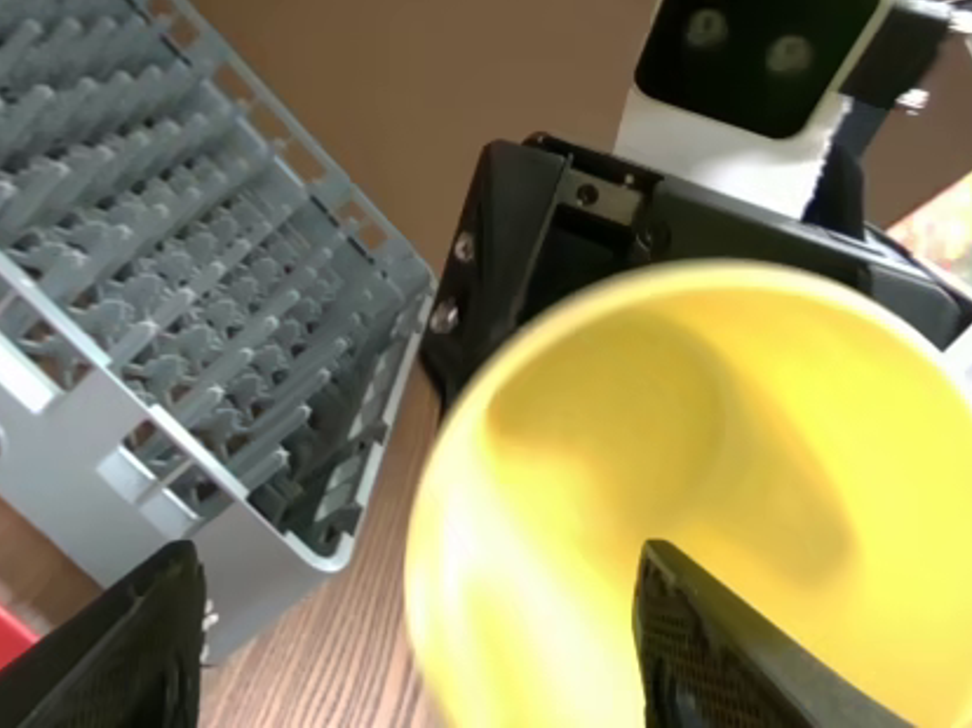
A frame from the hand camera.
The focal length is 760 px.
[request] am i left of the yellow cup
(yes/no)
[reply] yes
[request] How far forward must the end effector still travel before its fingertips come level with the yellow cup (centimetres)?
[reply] 3.8
